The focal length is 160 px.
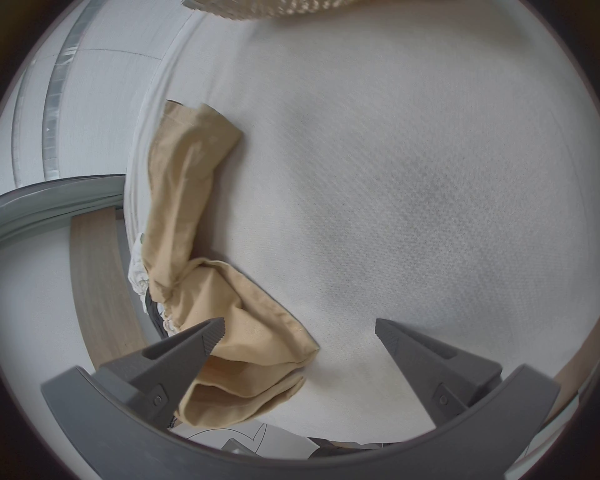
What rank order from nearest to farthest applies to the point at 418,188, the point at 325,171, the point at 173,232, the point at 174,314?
the point at 418,188 → the point at 325,171 → the point at 173,232 → the point at 174,314

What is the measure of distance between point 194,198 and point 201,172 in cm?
2.1

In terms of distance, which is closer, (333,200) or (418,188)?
(418,188)

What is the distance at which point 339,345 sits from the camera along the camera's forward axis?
0.10 m

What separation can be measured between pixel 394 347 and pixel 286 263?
82mm

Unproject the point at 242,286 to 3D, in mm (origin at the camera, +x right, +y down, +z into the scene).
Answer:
(-51, 41, 139)

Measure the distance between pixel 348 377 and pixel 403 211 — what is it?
0.12 metres

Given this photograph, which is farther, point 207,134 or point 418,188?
point 207,134

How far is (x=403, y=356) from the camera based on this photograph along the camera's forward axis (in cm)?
5.8

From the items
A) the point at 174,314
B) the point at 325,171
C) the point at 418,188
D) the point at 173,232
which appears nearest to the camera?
the point at 418,188

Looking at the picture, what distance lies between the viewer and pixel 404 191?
64mm

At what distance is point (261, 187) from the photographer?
0.349 feet

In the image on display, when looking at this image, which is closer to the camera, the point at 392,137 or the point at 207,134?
the point at 392,137

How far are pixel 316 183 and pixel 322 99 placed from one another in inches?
1.92

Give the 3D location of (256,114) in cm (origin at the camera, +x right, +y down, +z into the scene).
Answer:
(-3.1, -9.0, 9.6)

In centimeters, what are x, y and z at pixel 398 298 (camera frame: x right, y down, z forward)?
(5.2, 3.0, 7.4)

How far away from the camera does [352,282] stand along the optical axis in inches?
3.40

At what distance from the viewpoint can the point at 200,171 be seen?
10.4 cm

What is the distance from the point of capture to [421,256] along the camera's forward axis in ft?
0.21

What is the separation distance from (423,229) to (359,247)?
0.107 ft

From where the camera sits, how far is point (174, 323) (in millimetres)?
270

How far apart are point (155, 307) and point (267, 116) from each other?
1.813ft

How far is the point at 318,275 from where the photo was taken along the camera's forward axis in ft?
0.32
